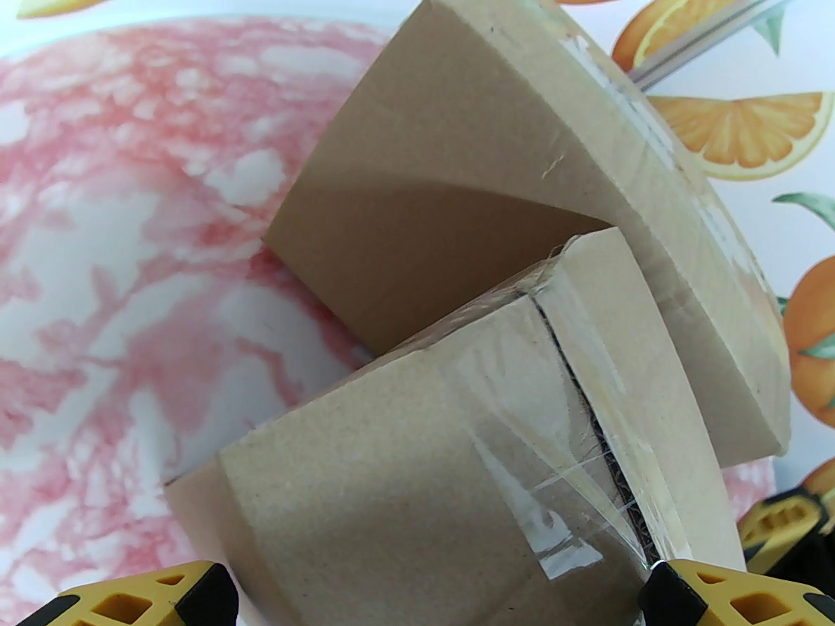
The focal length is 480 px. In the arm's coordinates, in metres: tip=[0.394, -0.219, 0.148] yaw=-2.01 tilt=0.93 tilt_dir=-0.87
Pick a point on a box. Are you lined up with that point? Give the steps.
Box: at (492, 138)
Spot straight below the gripper: (413, 581)
Offset right in the image ≈ 0.022 m
Offset up in the image ≈ 0.123 m
Image right, in the arm's axes = (cos(yaw), sin(yaw)) = (cos(-2.01), sin(-2.01)) = (-0.425, -0.905)
Image up, in the arm's axes = (-sin(yaw), cos(yaw)) = (0.905, -0.425)
Move = offset right × image right + offset up × image up = 0.022 × (-0.425, -0.905) + 0.123 × (0.905, -0.425) = (0.102, -0.072) m
Goal = tip + move = (0.394, -0.219) + (0.102, -0.072) = (0.496, -0.291) m
Length of the move = √(0.102² + (-0.072)²) = 0.125 m
Lined up (within 0.02 m)? 0.125 ≥ 0.02, so no
